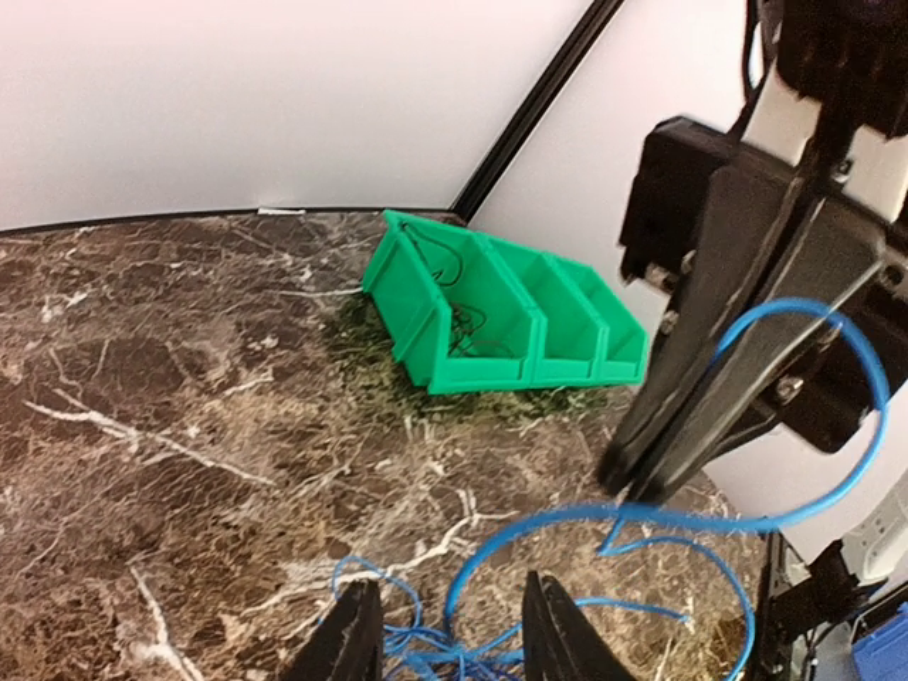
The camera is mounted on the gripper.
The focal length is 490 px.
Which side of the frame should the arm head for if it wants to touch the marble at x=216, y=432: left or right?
left
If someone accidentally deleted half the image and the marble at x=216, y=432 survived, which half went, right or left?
right
